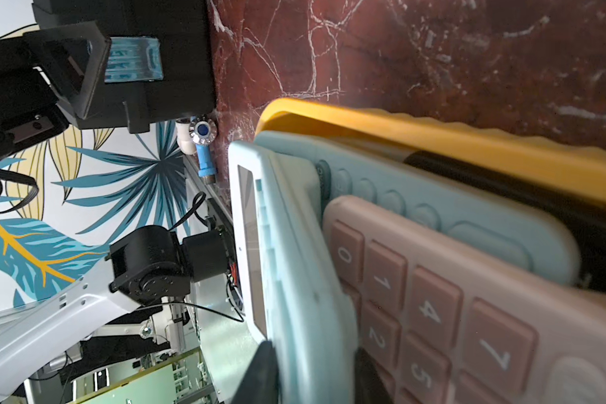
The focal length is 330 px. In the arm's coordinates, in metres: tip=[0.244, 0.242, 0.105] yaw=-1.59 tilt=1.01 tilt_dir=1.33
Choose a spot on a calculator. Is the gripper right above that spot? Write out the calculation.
Calculator: pixel (536, 377)
Spot straight below the gripper: (380, 328)
Error right in the image ≈ 0.043 m
Error up in the image ≈ 0.016 m (measured parallel to the ground, though from here the point appears below the landing spot)
Image right, in the arm's axes = (cos(yaw), sin(yaw)) = (cos(-1.59), sin(-1.59)) = (-0.019, -1.000)
Image up, in the arm's axes = (-sin(yaw), cos(yaw)) = (1.000, -0.019)
Move = error right * image right + error up * image up = 0.043 * (-0.019, -1.000) + 0.016 * (1.000, -0.019) = (0.015, -0.043) m
Goal = tip + move = (0.244, 0.242) + (0.015, -0.043) = (0.259, 0.199) m
Distance to move = sqrt(0.015^2 + (-0.043)^2) = 0.046 m
Lined up (within 0.02 m)? 0.046 >= 0.02, so no
